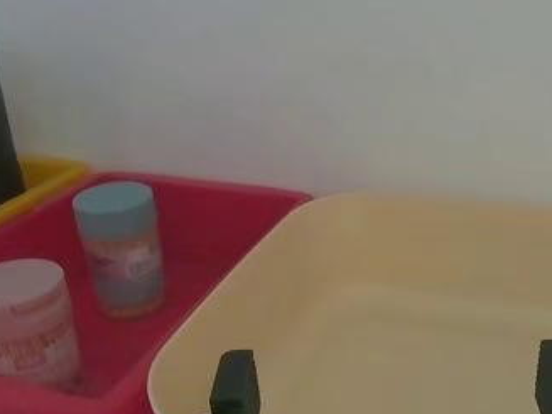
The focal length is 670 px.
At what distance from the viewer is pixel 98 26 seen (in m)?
0.502

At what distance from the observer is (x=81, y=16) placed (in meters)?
0.505

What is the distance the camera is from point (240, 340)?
35.4 centimetres

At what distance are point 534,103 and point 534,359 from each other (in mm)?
155

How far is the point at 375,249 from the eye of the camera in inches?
17.60

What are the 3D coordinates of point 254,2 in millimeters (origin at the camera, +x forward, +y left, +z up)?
(445, 13, 133)

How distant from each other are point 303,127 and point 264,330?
152 mm

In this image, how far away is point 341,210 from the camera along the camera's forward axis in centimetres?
44.2

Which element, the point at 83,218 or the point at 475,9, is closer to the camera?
the point at 475,9

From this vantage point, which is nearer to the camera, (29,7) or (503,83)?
(503,83)

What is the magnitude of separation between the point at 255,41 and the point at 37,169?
21.8 cm

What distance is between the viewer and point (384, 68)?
0.424 meters

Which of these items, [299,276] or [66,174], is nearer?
[299,276]

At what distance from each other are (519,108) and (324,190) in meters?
0.147

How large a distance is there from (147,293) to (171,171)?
0.365ft

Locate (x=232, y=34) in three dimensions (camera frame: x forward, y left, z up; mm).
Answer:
(461, 28, 115)

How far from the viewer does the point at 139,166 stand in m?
0.538

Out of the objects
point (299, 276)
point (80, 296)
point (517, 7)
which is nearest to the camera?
point (517, 7)

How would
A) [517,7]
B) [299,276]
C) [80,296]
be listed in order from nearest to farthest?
[517,7], [299,276], [80,296]

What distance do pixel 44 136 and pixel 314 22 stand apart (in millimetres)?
257

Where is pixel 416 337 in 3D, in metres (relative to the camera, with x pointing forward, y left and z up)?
(0.412, -0.089, -0.083)

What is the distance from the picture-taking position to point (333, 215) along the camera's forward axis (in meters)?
0.441

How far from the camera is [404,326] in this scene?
1.387ft
